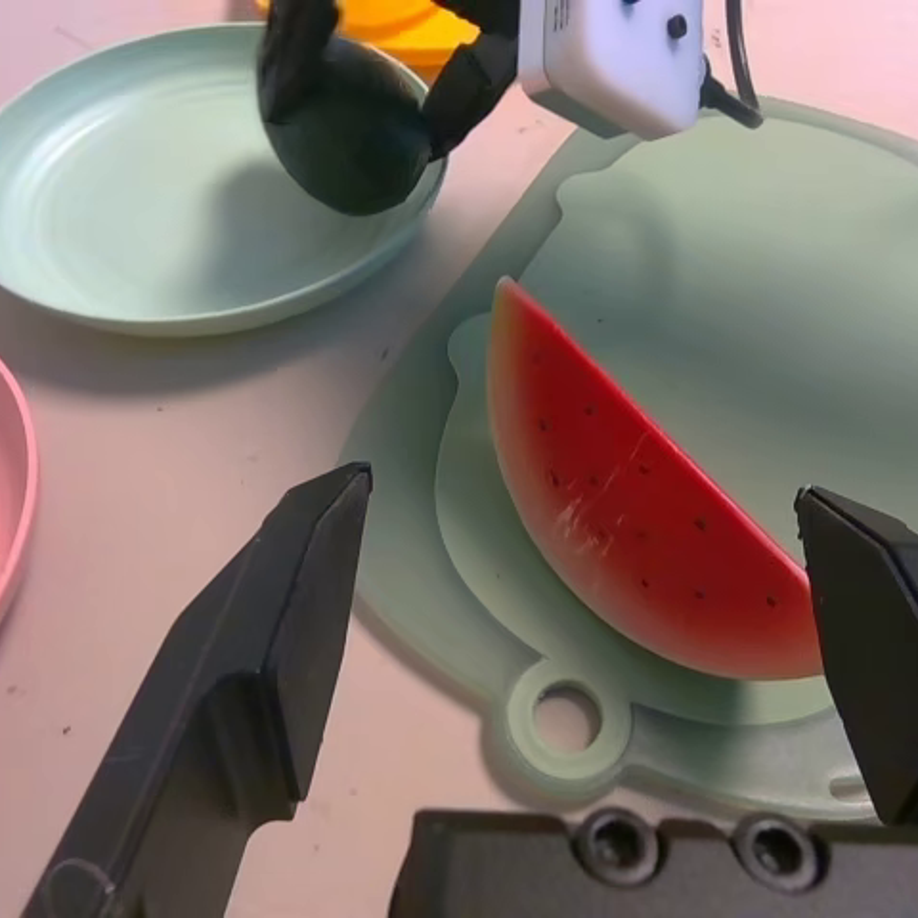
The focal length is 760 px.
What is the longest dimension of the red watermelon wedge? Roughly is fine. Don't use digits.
Ten centimetres.
